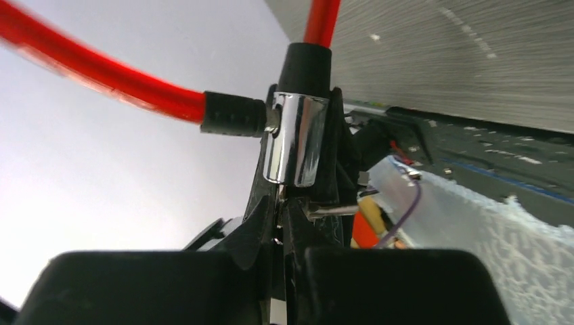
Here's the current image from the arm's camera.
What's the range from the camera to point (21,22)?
approximately 8.8 centimetres
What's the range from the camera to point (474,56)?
approximately 22.3 centimetres
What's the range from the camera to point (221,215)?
approximately 78.1 centimetres
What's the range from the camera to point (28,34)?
approximately 9.0 centimetres
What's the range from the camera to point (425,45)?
approximately 26.2 centimetres
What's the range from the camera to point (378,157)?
approximately 46.4 centimetres
